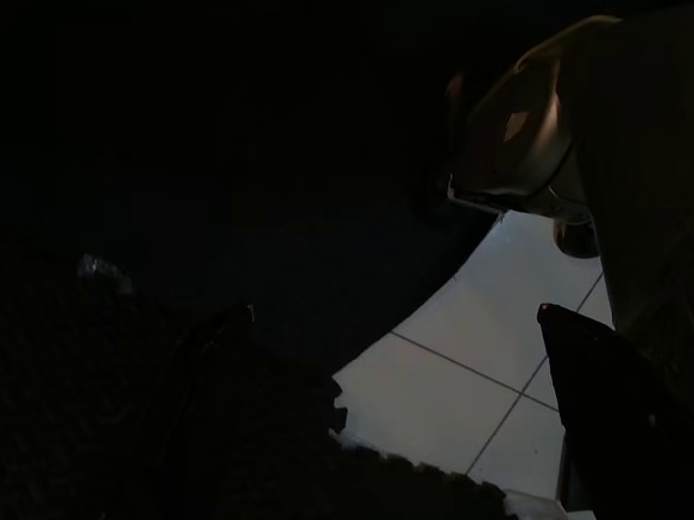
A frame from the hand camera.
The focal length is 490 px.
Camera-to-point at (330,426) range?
60.9 cm

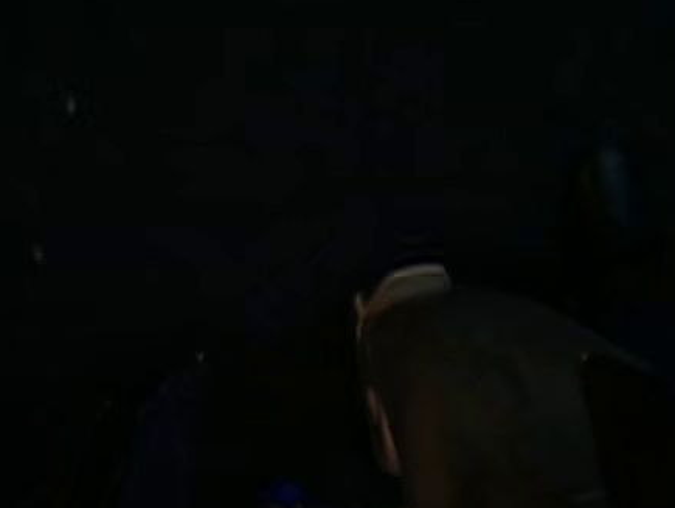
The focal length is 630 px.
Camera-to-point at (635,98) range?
61.3 cm

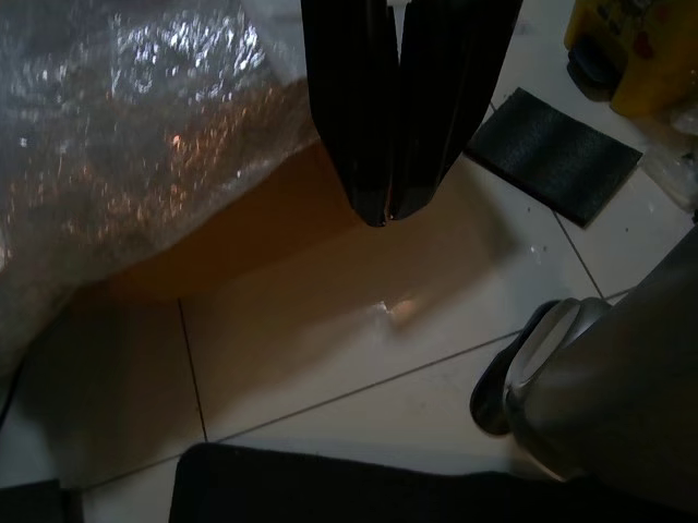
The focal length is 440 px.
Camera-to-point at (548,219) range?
64.4 cm

